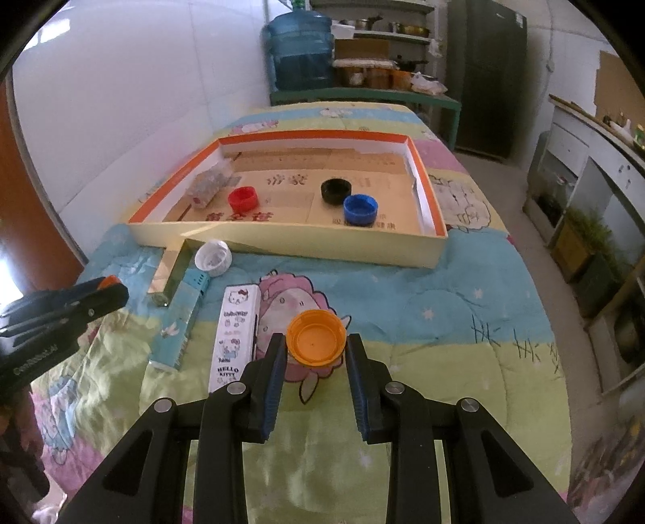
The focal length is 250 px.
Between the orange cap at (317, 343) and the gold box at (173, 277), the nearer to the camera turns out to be the orange cap.
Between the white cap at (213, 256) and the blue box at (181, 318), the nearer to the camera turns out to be the blue box.
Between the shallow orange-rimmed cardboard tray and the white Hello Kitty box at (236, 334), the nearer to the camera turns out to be the white Hello Kitty box.
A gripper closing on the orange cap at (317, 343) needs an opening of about 2.9 centimetres.
